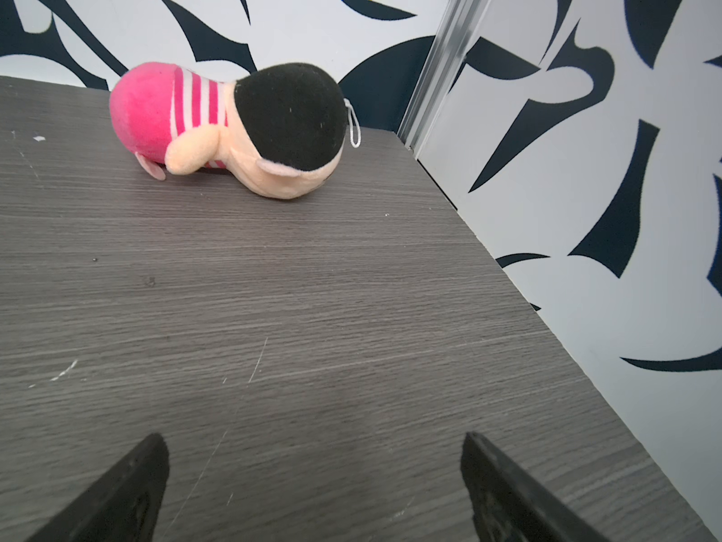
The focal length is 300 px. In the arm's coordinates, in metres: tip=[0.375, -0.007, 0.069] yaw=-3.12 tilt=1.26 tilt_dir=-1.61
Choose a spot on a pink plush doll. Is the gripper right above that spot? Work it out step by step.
Pink plush doll: pixel (265, 125)
Spot straight below the gripper: (288, 495)
Offset right in the image ≈ -0.037 m
Offset up in the image ≈ 0.197 m
Image right, in the arm's axes = (cos(yaw), sin(yaw)) = (cos(-3.12), sin(-3.12)) = (-1.000, -0.022)
Image up, in the arm's axes = (-sin(yaw), cos(yaw)) = (0.022, -1.000)
Move = offset right × image right + offset up × image up = -0.037 × (-1.000, -0.022) + 0.197 × (0.022, -1.000) = (0.041, -0.196) m
New position = tip + move = (0.375, -0.007) + (0.041, -0.196) = (0.416, -0.203) m
Length of the move = √(0.041² + (-0.196)²) = 0.200 m
Lined up (within 0.02 m)? 0.200 ≥ 0.02, so no
